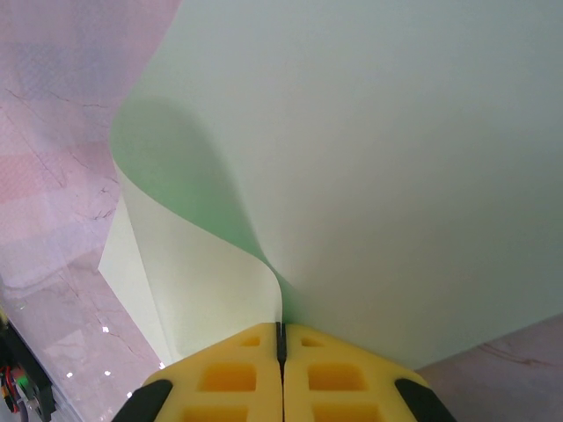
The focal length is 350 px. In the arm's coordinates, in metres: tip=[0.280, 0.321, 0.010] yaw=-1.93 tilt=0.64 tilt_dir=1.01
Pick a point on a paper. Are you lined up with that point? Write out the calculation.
Paper: pixel (370, 147)
Spot straight below the gripper: (286, 338)
Gap right in the image ≈ 0.020 m
Gap up in the image ≈ 0.054 m
Image right, in the arm's axes = (cos(yaw), sin(yaw)) = (cos(-1.93), sin(-1.93)) = (-0.352, -0.936)
Image up, in the arm's axes = (-sin(yaw), cos(yaw)) = (0.936, -0.352)
Move = gap right × image right + gap up × image up = 0.020 × (-0.352, -0.936) + 0.054 × (0.936, -0.352) = (0.044, -0.038) m
New position = tip + move = (0.280, 0.321) + (0.044, -0.038) = (0.324, 0.283) m
Length of the move = √(0.044² + (-0.038)²) = 0.058 m
Lined up (within 0.02 m)? 0.058 ≥ 0.02, so no
